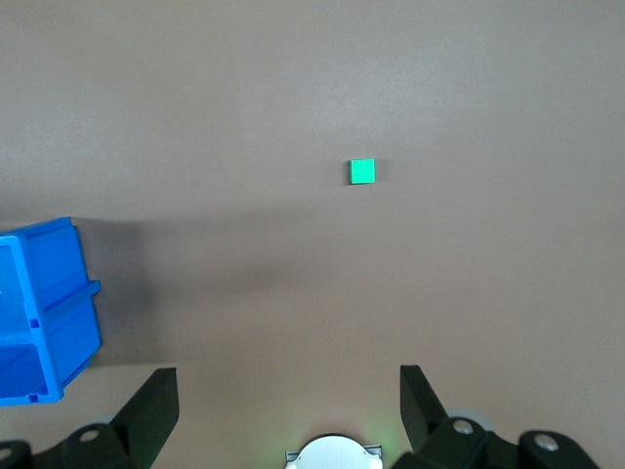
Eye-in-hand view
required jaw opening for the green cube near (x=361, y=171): 4.0 cm
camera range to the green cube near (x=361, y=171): 58.2 cm
